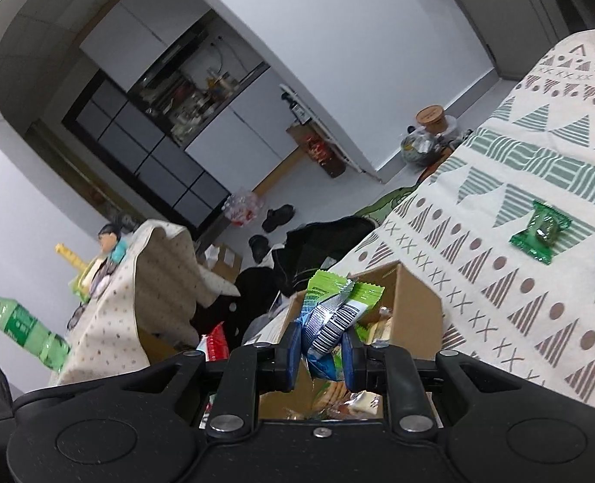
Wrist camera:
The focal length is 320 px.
How far are the point at (122, 198) and the point at (229, 287) from each other in m?
Answer: 2.32m
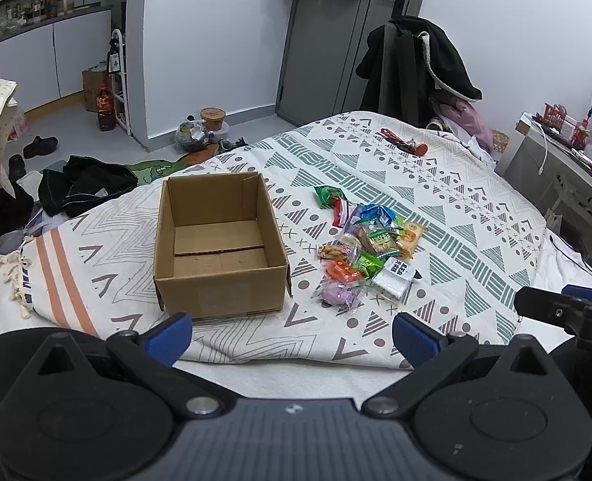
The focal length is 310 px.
How far are the point at (207, 100) and the point at (279, 41) from each other in m?
Answer: 0.57m
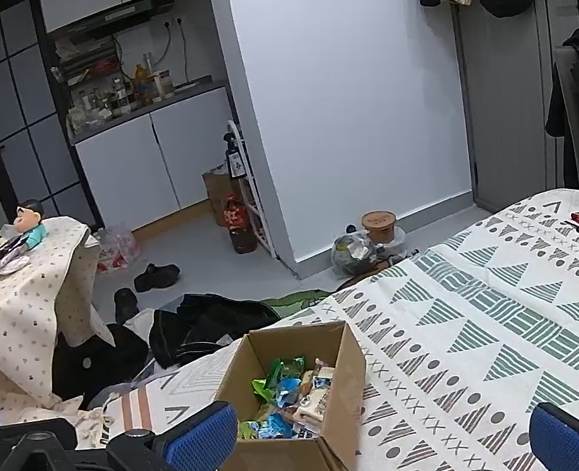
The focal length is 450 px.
How far are the point at (43, 282) and the point at (448, 409) from each other in m?
Answer: 0.62m
